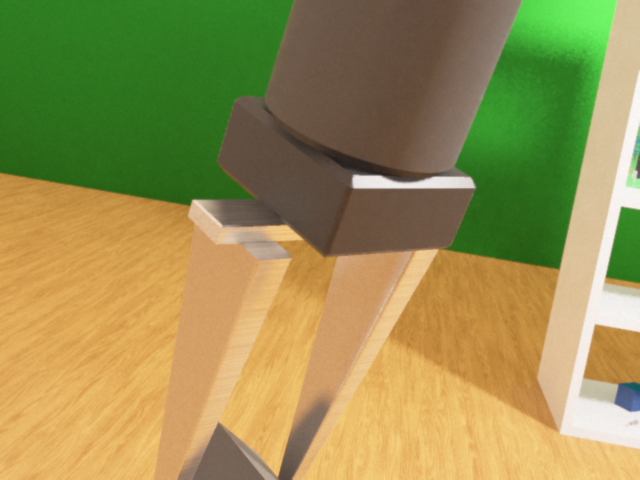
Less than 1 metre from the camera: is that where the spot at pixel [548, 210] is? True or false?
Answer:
False.
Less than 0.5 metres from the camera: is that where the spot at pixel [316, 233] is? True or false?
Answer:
True.
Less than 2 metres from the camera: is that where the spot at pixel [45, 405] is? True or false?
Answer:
True.
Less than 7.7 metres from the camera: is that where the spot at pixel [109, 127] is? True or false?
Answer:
True.
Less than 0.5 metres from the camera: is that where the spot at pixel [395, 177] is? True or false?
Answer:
True.
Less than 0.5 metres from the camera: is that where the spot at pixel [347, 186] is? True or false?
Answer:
True.
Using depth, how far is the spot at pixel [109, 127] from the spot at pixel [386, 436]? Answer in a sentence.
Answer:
The distance of the spot at pixel [109, 127] from the spot at pixel [386, 436] is about 2.10 metres.
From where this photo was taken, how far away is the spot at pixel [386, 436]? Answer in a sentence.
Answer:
The spot at pixel [386, 436] is at a depth of 1.37 metres.
